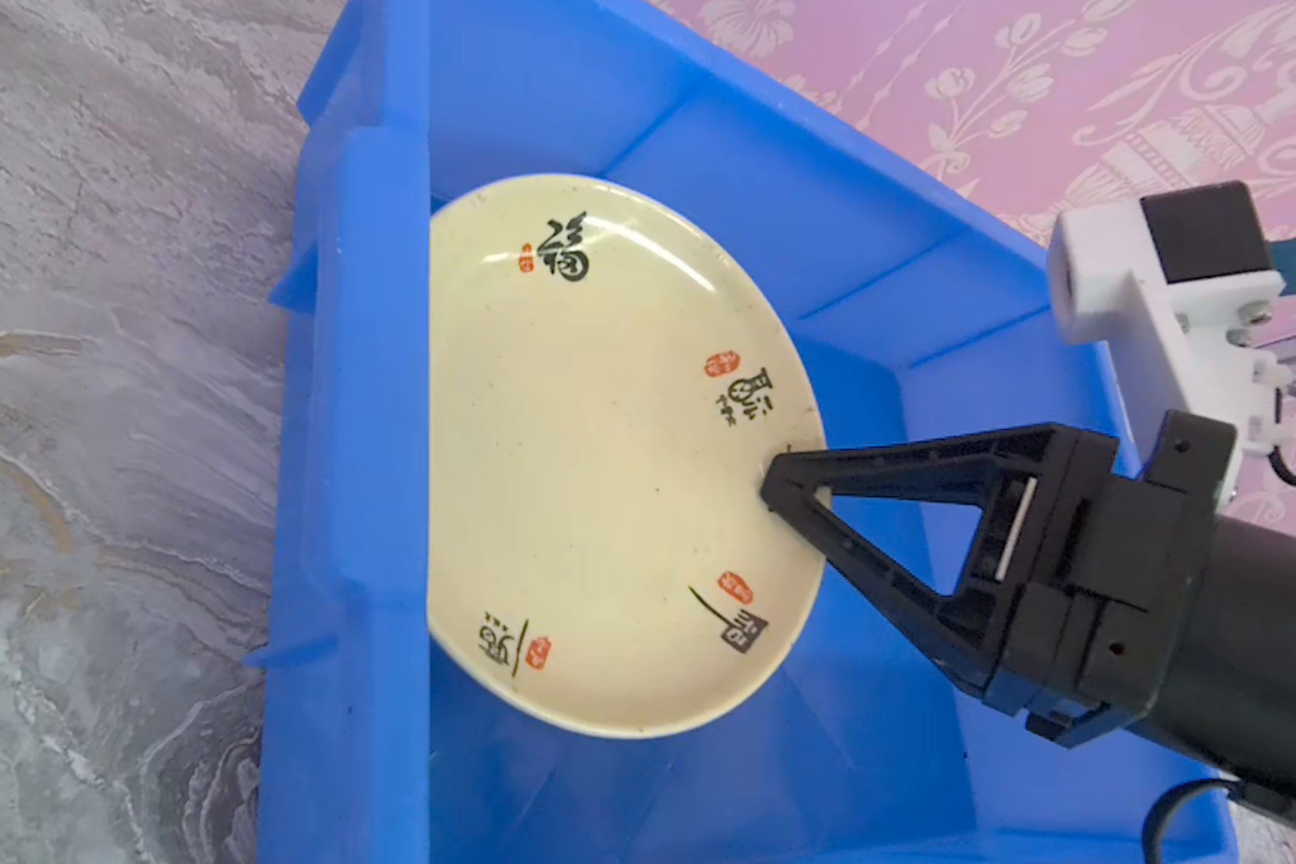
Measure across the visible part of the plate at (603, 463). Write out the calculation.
Physical size ~ 15.1 cm
Edge pixels: (625, 738), (628, 190)
Size in the image = sqrt((628 - 625)**2 + (738 - 190)**2) = 548 px
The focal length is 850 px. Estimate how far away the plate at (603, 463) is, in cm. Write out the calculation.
Depth = focal length * physical size / size in the image = 850 * 15.1 / 548 = 23.4 cm
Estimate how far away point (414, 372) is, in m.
0.164
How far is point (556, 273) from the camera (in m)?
0.260
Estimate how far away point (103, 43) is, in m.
0.252
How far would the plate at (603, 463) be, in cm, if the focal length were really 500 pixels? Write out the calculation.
Depth = focal length * physical size / size in the image = 500 * 15.1 / 548 = 13.8 cm
